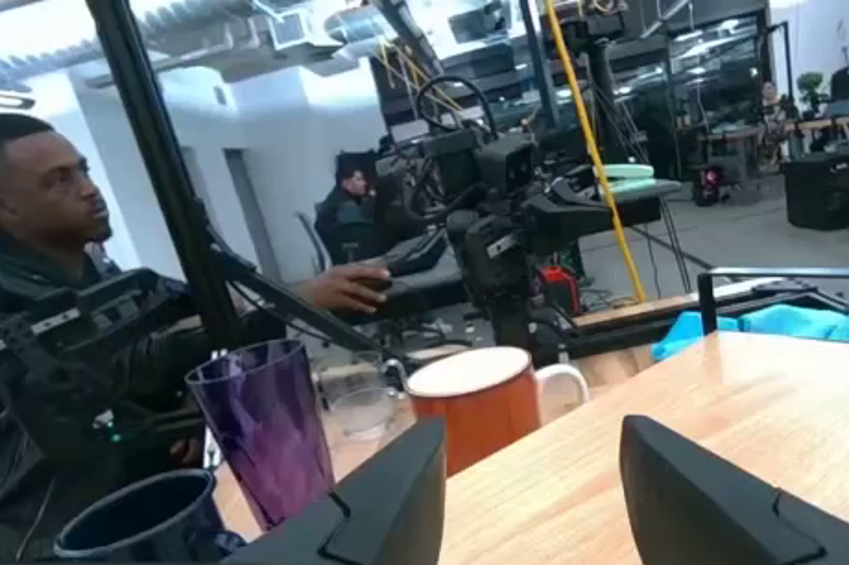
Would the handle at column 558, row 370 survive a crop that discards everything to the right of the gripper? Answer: no
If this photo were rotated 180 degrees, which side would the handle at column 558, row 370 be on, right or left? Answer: left
